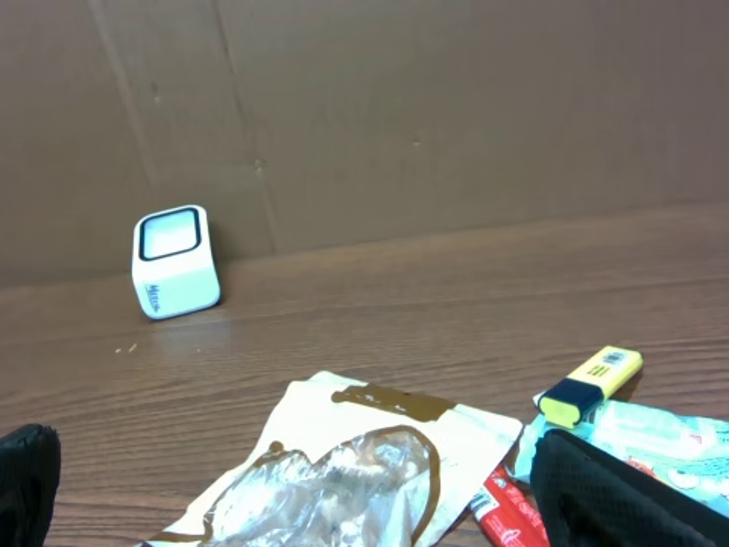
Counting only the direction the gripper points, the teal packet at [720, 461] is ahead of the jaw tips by 0.11 metres.
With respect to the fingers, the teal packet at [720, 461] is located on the right.
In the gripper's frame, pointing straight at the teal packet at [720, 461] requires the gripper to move down.
